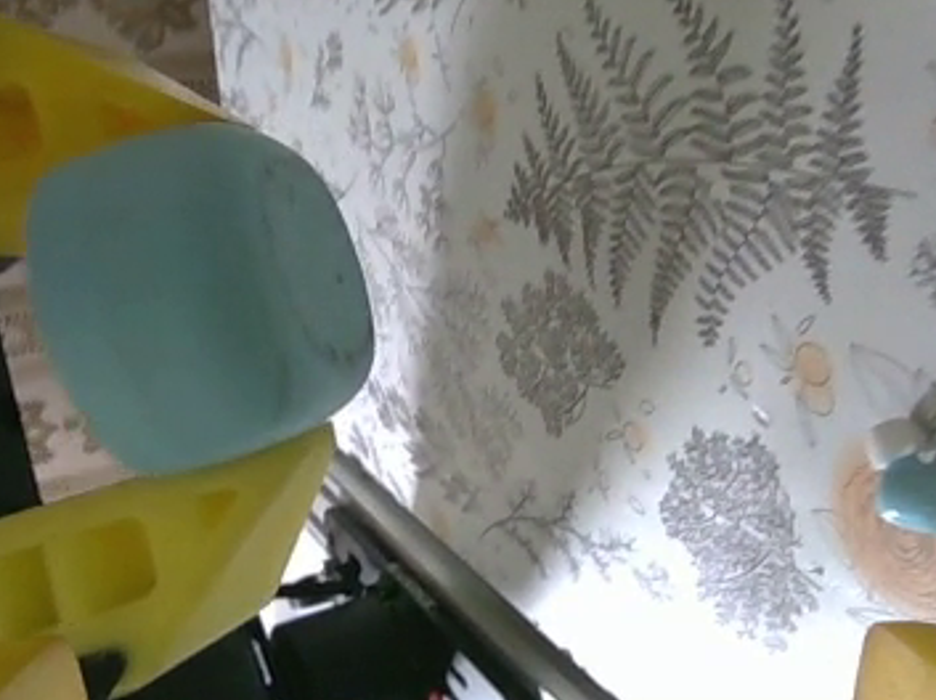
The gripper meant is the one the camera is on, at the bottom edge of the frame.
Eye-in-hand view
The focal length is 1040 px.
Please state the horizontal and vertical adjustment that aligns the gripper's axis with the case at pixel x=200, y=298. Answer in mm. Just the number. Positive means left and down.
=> (+30, -21)
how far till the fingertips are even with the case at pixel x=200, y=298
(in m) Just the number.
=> 0.034
